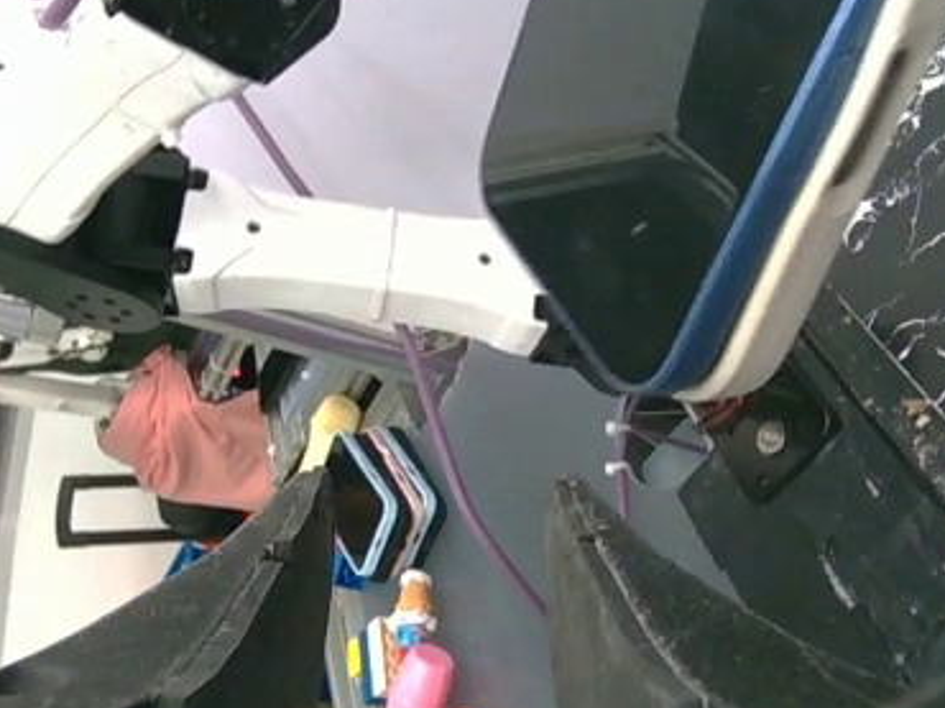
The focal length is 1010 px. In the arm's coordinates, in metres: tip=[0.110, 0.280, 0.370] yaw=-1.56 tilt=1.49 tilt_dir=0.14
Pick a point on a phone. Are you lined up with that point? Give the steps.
Phone: at (754, 70)
Going straight down, the gripper lands: right of the image
Gap right in the image ≈ 0.061 m, ignoring height (the point only appears left of the landing spot because of the viewpoint)
Gap up in the image ≈ 0.038 m
Image right, in the arm's axes = (cos(yaw), sin(yaw)) = (cos(-1.56), sin(-1.56)) = (0.011, -1.000)
Image up, in the arm's axes = (-sin(yaw), cos(yaw)) = (1.000, 0.011)
Move = gap right * image right + gap up * image up = 0.061 * (0.011, -1.000) + 0.038 * (1.000, 0.011) = (0.039, -0.061) m
Goal = tip + move = (0.110, 0.280) + (0.039, -0.061) = (0.149, 0.219) m
Length of the move = sqrt(0.039^2 + (-0.061)^2) = 0.072 m
Lined up (within 0.02 m)? 0.072 >= 0.02, so no
